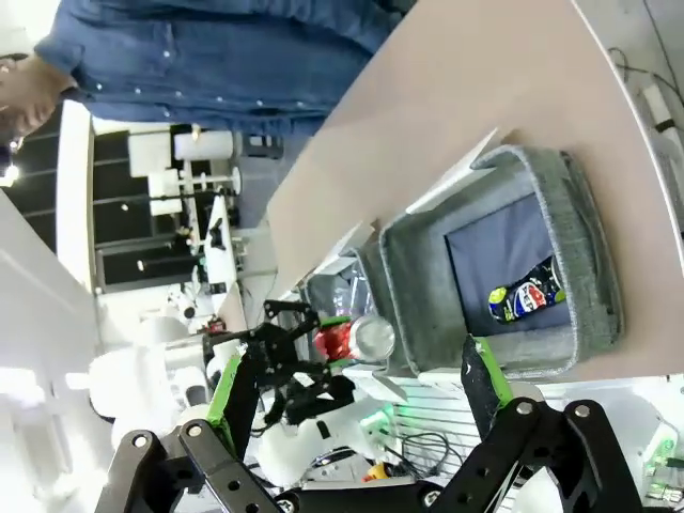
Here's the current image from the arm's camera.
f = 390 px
Which is closest to the camera between the point at (224, 284) and the point at (62, 402)? Return JSON.
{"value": "point at (224, 284)"}

Which is closest to the camera between the point at (541, 230) and the point at (249, 181)? Return JSON.
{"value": "point at (541, 230)"}

Which is closest to the camera between the point at (72, 186) and the point at (112, 98)? Return JSON.
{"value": "point at (112, 98)"}

What's the distance between the point at (72, 186) and the point at (308, 156)? (Unit: m) Return JSON.
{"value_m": 5.85}

How far away does the point at (308, 156) sit from the point where this was shot? (Unit: m) Return JSON.
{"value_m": 1.00}

How much is the distance from the point at (62, 402) to the point at (249, 181)? (Unit: m) Return JSON.
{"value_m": 3.30}

The point at (112, 98) is how far from the point at (541, 230)? (Unit: m) Return JSON.
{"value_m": 0.84}

